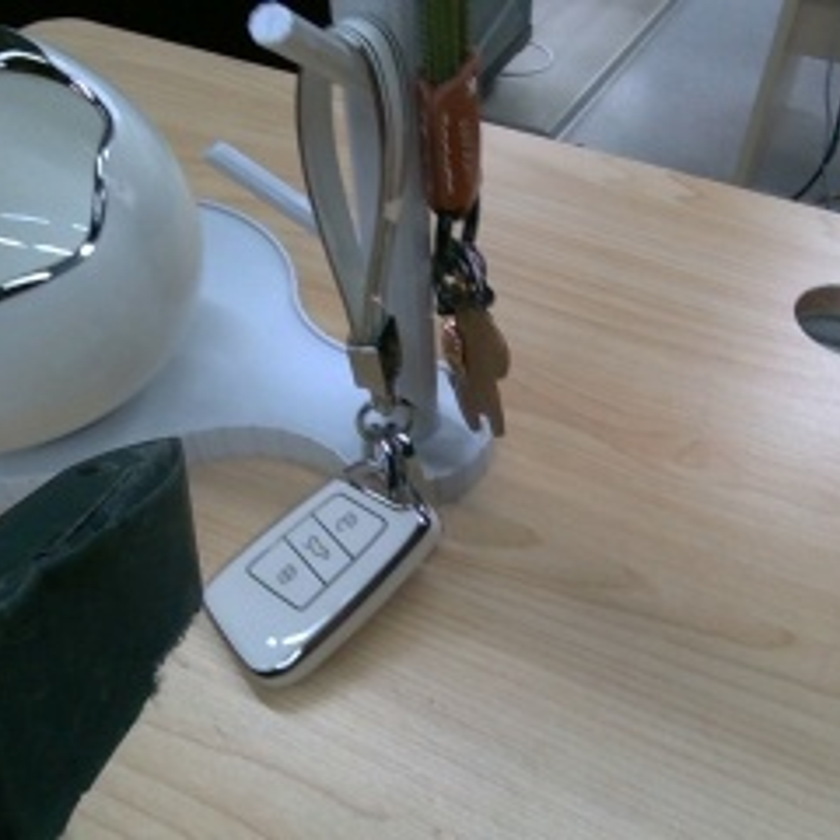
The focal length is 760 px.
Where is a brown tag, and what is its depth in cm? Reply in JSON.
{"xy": [449, 99], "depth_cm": 16.7}
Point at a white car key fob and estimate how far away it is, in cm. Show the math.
Pixel: (330, 561)
Edges: (238, 650), (394, 494)
Apparent size = √((394 - 238)² + (650 - 494)²) = 221 px
Real size ≈ 5.9 cm
Depth = focal length · real size / apparent size = 760 · 5.9 / 221 = 20.3 cm
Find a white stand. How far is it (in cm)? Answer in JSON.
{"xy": [253, 393], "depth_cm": 26.8}
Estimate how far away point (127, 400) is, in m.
0.26
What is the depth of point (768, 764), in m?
0.20
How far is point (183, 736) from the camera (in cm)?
20.4
